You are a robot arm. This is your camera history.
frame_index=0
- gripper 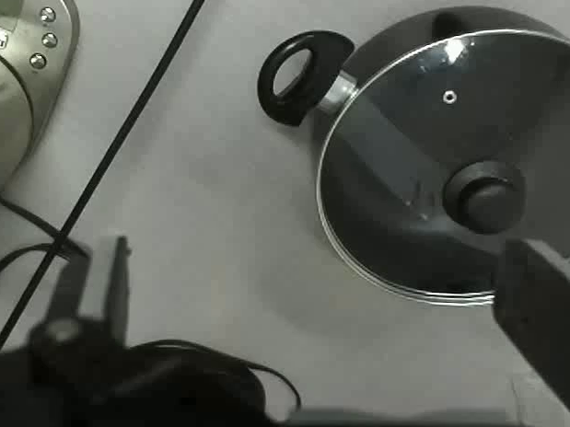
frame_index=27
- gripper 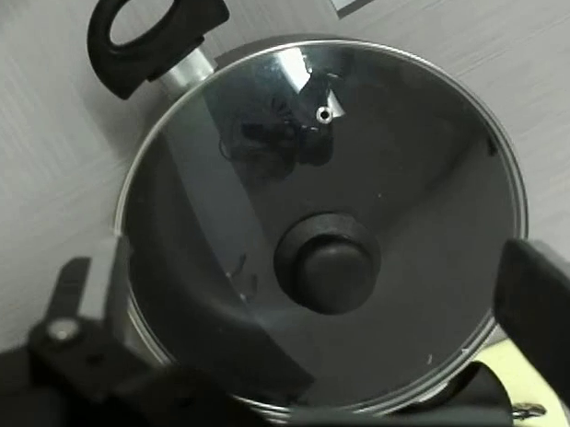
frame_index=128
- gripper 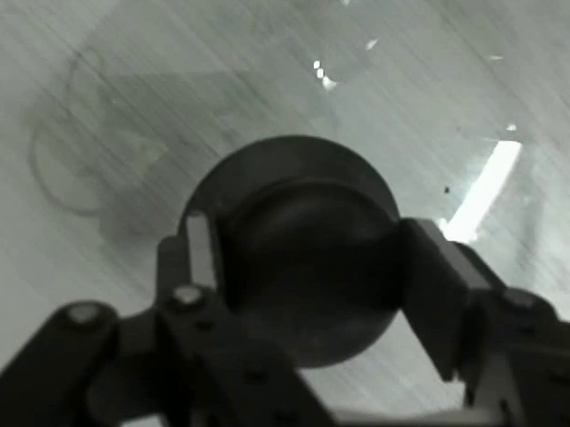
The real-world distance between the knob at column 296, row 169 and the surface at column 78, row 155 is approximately 3.2 in.
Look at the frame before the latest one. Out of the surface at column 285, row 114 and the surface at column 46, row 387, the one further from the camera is the surface at column 285, row 114.
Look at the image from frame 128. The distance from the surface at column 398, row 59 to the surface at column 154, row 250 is 4.1 in.
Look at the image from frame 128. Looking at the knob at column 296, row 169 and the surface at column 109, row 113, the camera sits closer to the knob at column 296, row 169.
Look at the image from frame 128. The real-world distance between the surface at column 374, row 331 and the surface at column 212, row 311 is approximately 2.2 in.
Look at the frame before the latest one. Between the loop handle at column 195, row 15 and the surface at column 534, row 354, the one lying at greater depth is the loop handle at column 195, row 15.
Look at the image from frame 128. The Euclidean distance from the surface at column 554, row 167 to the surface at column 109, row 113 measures 6.2 in.
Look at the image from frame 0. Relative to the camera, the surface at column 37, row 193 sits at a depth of 27.3 in.
